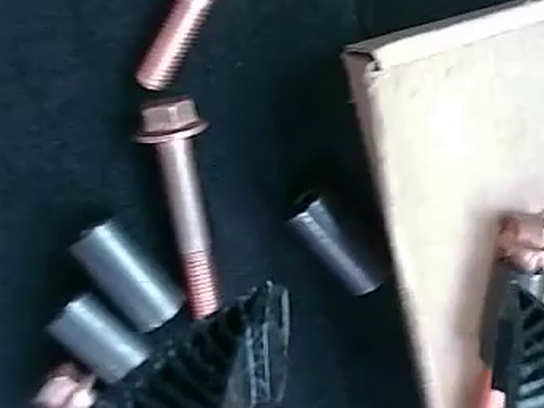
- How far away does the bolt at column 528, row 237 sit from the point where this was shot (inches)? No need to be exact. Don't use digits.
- Nine inches
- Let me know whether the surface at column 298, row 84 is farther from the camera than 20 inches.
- No
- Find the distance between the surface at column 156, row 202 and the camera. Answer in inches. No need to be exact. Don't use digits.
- Nine inches
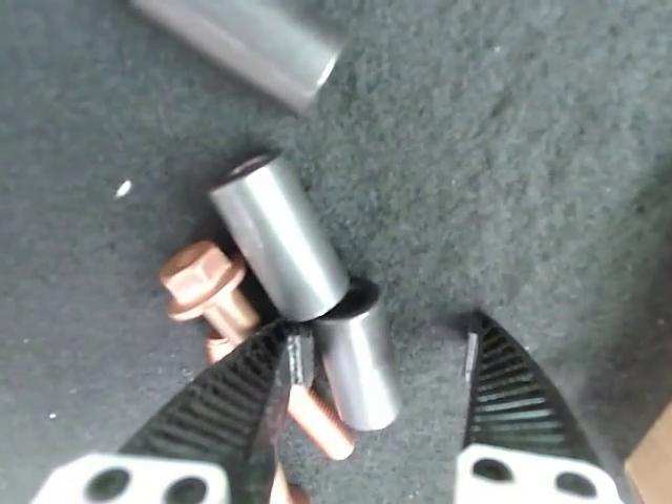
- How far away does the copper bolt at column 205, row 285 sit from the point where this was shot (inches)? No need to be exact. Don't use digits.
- Four inches
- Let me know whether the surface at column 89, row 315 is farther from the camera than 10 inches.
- No
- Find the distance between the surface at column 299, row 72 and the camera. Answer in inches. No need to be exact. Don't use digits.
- Four inches
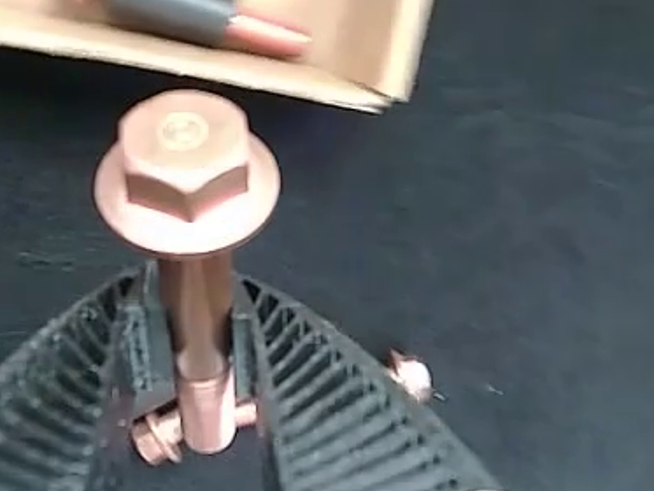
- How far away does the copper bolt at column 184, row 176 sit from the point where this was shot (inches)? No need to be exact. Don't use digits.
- Four inches
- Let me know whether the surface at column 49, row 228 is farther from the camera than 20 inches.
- No
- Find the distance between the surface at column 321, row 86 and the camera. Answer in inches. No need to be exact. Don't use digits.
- Eight inches
